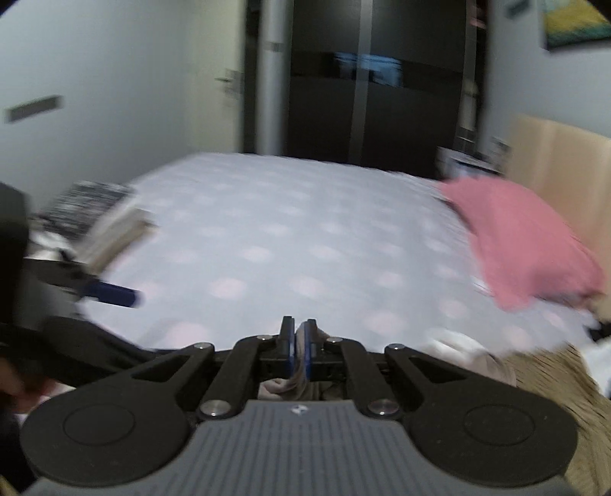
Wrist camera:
Question: Not the pixel distance, the real one: how far is the spot at (303,48) from the spot at (161,100)?
Options: 2.84 m | 1.41 m | 11.53 m | 5.72 m
Answer: 1.41 m

Question: Find the distance between the spot at (248,137) and the camera.
Options: 6.57 m | 2.58 m | 4.12 m | 1.62 m
Answer: 2.58 m

Question: Find the real distance, not the image one, between the spot at (451,107) and the spot at (404,103).
Options: 1.18 m | 0.72 m | 0.44 m | 1.94 m
Answer: 0.44 m

Question: camera to the spot at (451,107) distance pls
Options: 3.34 m | 2.04 m
Answer: 2.04 m

Question: Which of these is closer to the viewer: the spot at (89,235) or the spot at (404,103)?
Options: the spot at (89,235) | the spot at (404,103)
Answer: the spot at (89,235)

Question: What's the range from the camera to the spot at (165,116)?
Options: 2.31 m | 3.86 m | 1.39 m | 0.83 m
Answer: 2.31 m

Question: Depth estimate for the spot at (303,48), please.
Options: 3.33 m | 5.20 m | 2.14 m | 8.12 m
Answer: 2.14 m

Question: Quick one: depth of the spot at (161,100)?
Options: 1.05 m | 2.18 m
Answer: 2.18 m

